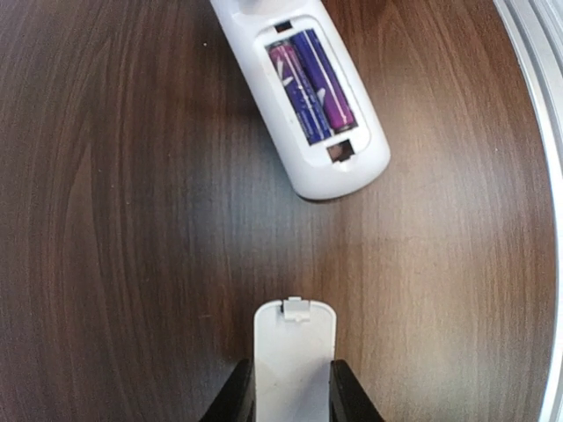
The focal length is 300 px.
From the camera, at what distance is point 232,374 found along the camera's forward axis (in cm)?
7.9

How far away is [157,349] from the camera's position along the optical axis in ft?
0.435

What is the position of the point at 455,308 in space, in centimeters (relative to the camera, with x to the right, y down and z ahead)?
(8.0, 4.2, 12.3)

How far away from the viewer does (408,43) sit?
136mm

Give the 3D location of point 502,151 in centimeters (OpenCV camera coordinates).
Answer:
(11.4, -3.7, 12.7)

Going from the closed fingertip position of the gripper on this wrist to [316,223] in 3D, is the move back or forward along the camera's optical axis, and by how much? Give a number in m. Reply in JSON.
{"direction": "forward", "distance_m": 0.039}

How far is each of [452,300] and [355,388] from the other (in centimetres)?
7.9

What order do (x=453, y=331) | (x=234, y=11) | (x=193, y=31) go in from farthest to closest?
(x=193, y=31) > (x=453, y=331) > (x=234, y=11)

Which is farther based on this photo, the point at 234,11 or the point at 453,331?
the point at 453,331

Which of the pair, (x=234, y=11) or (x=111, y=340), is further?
(x=111, y=340)

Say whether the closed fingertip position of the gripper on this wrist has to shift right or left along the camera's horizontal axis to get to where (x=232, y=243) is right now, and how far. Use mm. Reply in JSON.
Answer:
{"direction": "left", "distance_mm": 27}

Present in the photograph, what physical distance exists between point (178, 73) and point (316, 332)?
0.489 ft

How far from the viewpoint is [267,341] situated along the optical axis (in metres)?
0.089

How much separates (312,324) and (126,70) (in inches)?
6.95

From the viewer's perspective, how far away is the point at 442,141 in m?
0.131

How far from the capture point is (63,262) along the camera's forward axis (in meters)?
0.142

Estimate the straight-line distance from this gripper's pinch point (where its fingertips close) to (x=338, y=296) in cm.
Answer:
4.5

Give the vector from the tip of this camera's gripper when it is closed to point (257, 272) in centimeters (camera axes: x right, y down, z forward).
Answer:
(-1.5, -2.9, 3.9)

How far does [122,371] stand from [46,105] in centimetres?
18.9

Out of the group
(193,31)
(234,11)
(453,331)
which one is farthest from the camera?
(193,31)

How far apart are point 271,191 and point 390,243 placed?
0.059 metres

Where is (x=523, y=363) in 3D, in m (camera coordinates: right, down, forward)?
(0.131, 0.080, 0.116)

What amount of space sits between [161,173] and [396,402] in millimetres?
165

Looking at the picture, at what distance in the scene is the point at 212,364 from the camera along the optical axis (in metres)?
0.130

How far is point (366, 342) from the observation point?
125mm

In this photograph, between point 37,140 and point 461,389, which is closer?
point 461,389

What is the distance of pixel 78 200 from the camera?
14.4 centimetres
